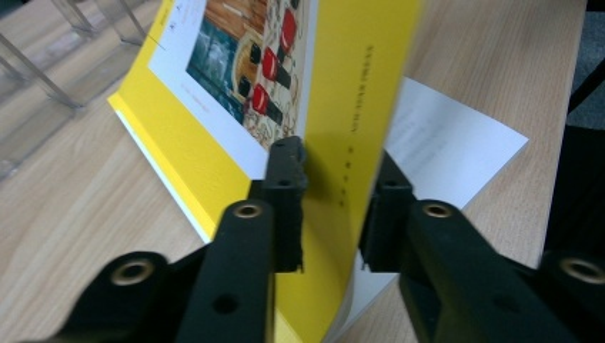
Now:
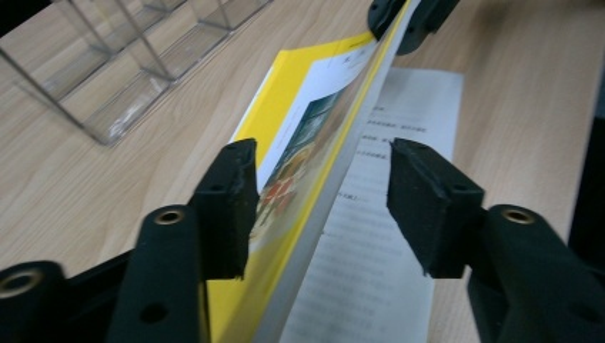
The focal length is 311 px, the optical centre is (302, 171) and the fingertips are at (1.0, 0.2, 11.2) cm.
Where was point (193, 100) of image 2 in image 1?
[99, 129]
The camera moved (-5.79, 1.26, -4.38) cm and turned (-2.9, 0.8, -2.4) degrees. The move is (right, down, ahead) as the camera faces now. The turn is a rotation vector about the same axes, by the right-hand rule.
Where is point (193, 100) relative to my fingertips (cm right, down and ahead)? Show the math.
In image 1: (99, 129)
Lens distortion: small
With the camera's turn undone = (99, 129) rotated by (2.9, -0.8, 2.4) degrees = (93, 104)
Disparity in x = 93 − 193 = -100 px
Pixels from centre = 93 − 302 = -209 px
Depth = (focal length × move right − pixels from centre × move ahead) / disparity = (311 × (-5.79) − (-209) × (-4.38)) / (-100) = (-1800.69 − 915.42) / (-100) = -2716.11 / (-100) = 27.2 cm
Right of the camera = (x − centre x) × depth / focal length = (193 − 302) × 27.2 / 311 = -9.5 cm
Down from the camera = (y − centre y) × depth / focal length = (100 − 171) × 27.2 / 311 = -6.2 cm
Offset = (right, down, depth) − fingertips = (-9.5, -6.2, 27.2) − (1.0, 0.2, 11.2) = (-10.5, -6.4, 16.0) cm
If I closed now, would that point be between the fingertips? no
